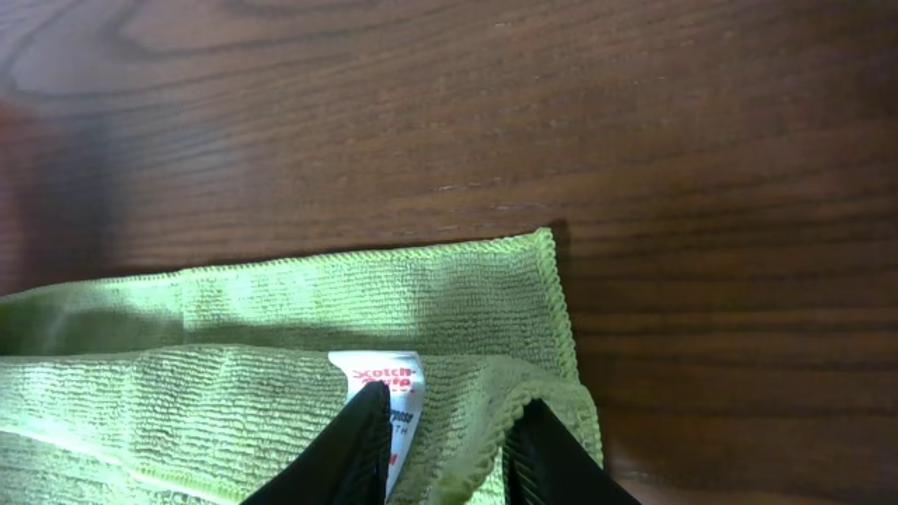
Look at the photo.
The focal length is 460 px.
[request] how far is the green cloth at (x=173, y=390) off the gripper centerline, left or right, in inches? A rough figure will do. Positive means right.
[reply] -4
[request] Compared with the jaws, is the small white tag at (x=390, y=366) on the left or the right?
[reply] left
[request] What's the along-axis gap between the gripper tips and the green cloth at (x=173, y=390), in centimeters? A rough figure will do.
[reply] 6
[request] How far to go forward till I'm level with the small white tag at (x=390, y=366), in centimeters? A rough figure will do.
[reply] 4
